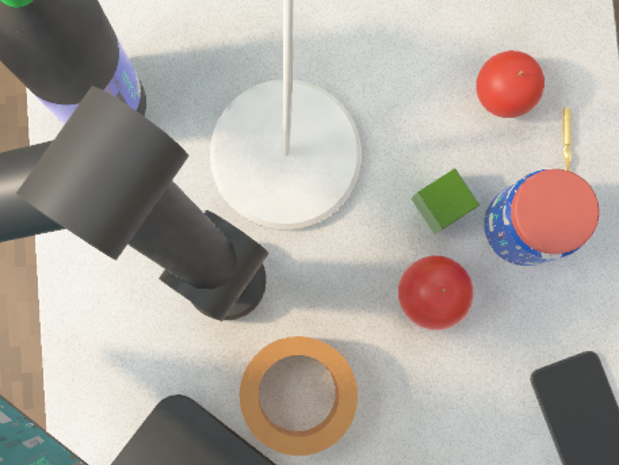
the depth at the point at x=275, y=437?
(A) 64 inches
(B) 130 inches
(C) 31 inches
-> C
How much distance separates the camera from the point at x=182, y=254?
(A) 7 inches
(B) 12 inches
(C) 21 inches
(D) 4 inches
-> C
Depth of the point at x=314, y=198 from the viewer?
(A) 34 inches
(B) 16 inches
-> A
Distance, the point at x=235, y=354 to the point at x=314, y=198?
(A) 7 inches
(B) 3 inches
-> A
Tell me if the point at x=235, y=354 is nearer to the camera than 10 inches.
(A) Yes
(B) No
-> B
how far away is the point at x=363, y=456 from the point at x=182, y=254
(A) 91 inches
(B) 28 inches
(C) 50 inches
(D) 16 inches
-> D
Checking: how far is the point at x=305, y=136 from my camera right now?
(A) 54 inches
(B) 34 inches
-> B
